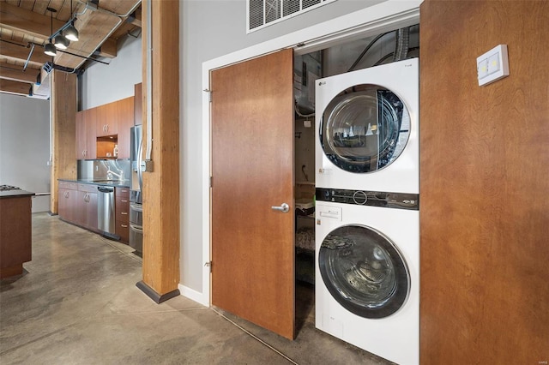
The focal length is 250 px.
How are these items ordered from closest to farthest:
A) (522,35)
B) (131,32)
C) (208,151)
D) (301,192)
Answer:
(522,35)
(208,151)
(301,192)
(131,32)

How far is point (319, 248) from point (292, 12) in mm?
1659

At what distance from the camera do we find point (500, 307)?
2.95 ft

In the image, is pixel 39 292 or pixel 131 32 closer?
pixel 39 292

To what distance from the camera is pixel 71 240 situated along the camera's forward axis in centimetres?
406

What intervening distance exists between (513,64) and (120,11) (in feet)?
13.3

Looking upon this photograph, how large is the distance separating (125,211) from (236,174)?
269 centimetres

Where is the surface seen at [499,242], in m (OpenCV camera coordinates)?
(0.83, 0.22, 0.91)

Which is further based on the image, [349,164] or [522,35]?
[349,164]

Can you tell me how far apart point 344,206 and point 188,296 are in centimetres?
172

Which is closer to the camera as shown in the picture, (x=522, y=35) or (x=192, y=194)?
(x=522, y=35)

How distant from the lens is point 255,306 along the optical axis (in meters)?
1.91

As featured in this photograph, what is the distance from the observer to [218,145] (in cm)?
209

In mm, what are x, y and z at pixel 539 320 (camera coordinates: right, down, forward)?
(838, 435, 778)

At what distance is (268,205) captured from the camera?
181 centimetres

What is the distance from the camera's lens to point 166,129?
226cm

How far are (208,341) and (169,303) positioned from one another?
0.68 metres

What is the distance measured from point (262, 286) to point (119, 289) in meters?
1.60

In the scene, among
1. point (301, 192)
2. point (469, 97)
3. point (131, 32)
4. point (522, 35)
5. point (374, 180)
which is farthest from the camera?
point (131, 32)

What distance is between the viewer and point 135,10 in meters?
3.52

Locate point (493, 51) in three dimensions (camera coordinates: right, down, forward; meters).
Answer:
(0.80, -0.47, 0.89)

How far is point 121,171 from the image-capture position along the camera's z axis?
5078 millimetres

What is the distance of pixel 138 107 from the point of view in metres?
3.35
